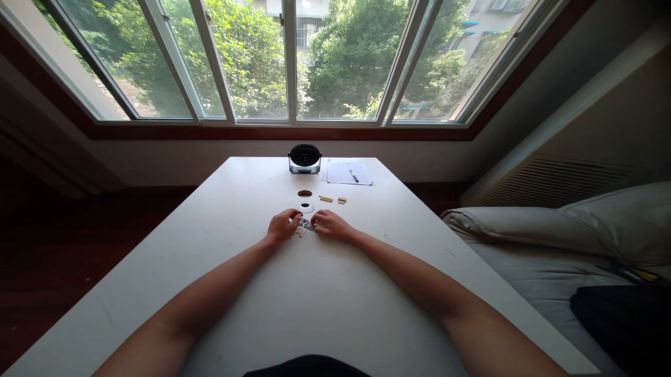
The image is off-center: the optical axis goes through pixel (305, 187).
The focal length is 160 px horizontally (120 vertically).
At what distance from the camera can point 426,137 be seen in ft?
5.724

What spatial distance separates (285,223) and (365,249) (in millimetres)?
214

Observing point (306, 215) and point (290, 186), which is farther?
point (290, 186)

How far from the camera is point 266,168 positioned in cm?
92.0

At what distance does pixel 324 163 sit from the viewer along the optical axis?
36.78 inches

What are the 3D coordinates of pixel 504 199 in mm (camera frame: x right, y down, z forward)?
(1881, 156, 1547)

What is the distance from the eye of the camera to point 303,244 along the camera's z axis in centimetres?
43.1

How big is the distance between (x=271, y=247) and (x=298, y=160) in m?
0.520

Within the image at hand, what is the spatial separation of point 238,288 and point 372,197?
55.6cm

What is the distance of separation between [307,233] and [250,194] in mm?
334

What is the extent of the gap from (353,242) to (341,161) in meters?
0.679

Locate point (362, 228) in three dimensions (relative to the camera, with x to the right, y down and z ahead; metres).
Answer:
(0.175, 0.170, 0.510)

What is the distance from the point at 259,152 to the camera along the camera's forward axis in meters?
1.466

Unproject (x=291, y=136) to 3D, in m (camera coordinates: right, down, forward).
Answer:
(-0.167, -0.735, 1.776)

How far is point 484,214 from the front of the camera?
0.886 m

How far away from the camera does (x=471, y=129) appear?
1.480 m

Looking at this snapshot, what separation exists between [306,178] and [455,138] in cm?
184.5

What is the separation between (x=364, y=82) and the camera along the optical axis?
7.701m

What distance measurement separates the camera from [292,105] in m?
1.164
